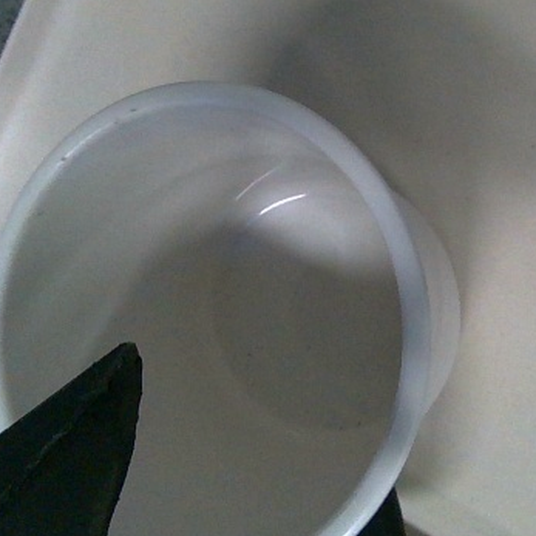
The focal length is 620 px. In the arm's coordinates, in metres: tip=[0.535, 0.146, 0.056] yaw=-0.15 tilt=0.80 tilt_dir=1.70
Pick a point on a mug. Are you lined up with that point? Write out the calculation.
Mug: pixel (207, 226)
Going straight down, the gripper lands at: (394, 364)
Error right in the image ≈ -0.071 m
Error up in the image ≈ 0.042 m
Image right, in the arm's axes = (cos(yaw), sin(yaw)) = (cos(-0.15), sin(-0.15)) = (0.989, -0.149)
Image up, in the arm's axes = (-sin(yaw), cos(yaw)) = (0.149, 0.989)
Move = error right × image right + error up × image up = -0.071 × (0.989, -0.149) + 0.042 × (0.149, 0.989) = (-0.064, 0.052) m
Goal = tip + move = (0.535, 0.146) + (-0.064, 0.052) = (0.471, 0.198) m
Length of the move = √((-0.064)² + 0.052²) = 0.082 m
Lined up (within 0.02 m)? 0.082 ≥ 0.02, so no
